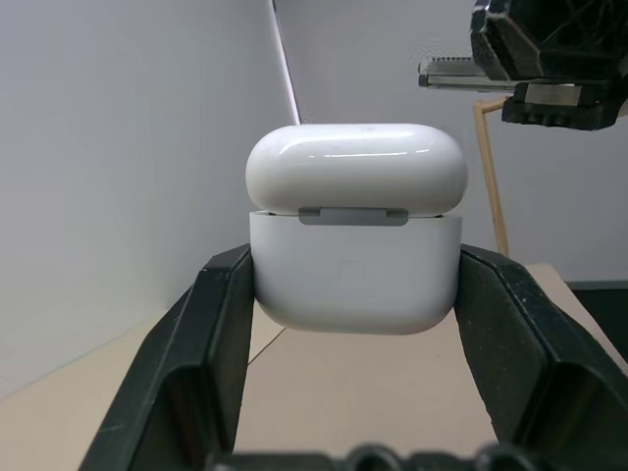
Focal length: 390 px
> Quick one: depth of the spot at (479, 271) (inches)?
Somewhere near 3.2 inches.
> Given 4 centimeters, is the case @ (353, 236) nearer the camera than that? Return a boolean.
false
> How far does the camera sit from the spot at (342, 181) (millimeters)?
The spot at (342, 181) sits about 79 millimeters away.
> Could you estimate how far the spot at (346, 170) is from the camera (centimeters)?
7.8 centimeters.
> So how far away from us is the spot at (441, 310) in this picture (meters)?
About 0.085 meters.
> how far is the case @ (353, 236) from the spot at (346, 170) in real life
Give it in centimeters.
Approximately 1.5 centimeters.
